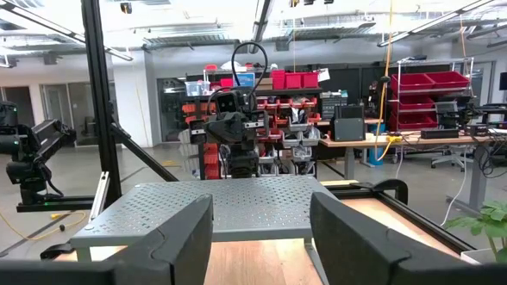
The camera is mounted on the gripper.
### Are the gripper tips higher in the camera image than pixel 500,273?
Yes.

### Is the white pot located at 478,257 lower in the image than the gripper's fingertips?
Yes.

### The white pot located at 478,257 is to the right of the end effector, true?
yes

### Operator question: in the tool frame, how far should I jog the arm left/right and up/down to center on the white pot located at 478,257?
To line the gripper up with the white pot located at 478,257 in its own frame, it should move 28.8 centimeters right and 17.7 centimeters down.

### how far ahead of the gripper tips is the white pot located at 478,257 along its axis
The forward offset of the white pot located at 478,257 from the gripper's fingertips along the gripper's axis is 17.3 centimeters.

